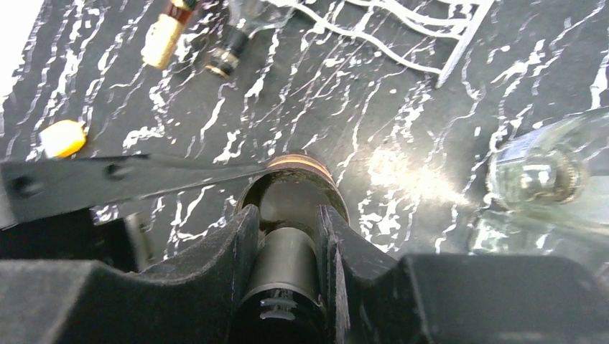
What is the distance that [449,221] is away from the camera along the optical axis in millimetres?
345

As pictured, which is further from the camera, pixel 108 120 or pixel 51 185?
pixel 108 120

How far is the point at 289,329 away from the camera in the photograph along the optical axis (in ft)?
0.297

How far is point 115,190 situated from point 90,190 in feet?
0.033

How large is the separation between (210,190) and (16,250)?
29.0 centimetres

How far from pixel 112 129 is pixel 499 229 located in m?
0.514

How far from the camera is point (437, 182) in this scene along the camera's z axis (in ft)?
1.144

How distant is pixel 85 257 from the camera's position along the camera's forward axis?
0.147m

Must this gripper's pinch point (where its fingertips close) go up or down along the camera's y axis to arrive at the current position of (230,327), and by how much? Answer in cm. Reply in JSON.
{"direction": "down", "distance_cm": 2.9}

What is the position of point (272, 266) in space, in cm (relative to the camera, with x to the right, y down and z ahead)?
(-1.2, 3.4, 11.6)

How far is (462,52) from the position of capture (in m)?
0.342

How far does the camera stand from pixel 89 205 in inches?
5.13

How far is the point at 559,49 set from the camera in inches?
12.85

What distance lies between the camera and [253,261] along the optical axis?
13.6 centimetres

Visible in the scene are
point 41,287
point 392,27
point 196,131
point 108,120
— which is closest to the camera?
point 41,287

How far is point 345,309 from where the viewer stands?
0.242ft

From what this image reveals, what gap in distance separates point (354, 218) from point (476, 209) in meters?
0.134

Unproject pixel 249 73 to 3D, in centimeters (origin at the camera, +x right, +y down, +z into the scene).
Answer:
(-7.1, -13.1, 40.0)

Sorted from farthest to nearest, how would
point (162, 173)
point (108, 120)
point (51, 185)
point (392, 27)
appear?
point (108, 120) > point (392, 27) > point (162, 173) > point (51, 185)

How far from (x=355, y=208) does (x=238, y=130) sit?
0.178 m

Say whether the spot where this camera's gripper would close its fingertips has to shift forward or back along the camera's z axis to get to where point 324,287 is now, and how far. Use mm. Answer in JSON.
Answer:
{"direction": "back", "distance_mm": 34}

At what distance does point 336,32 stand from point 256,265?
0.335 metres

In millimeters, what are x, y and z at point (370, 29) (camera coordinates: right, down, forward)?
(78, -173, 369)

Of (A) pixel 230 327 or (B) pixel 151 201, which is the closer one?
(A) pixel 230 327

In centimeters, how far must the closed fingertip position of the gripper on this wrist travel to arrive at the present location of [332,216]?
3.2

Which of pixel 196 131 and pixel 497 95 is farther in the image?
pixel 196 131

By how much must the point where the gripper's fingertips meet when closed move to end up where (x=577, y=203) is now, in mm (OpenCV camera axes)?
(185, 1, 51)
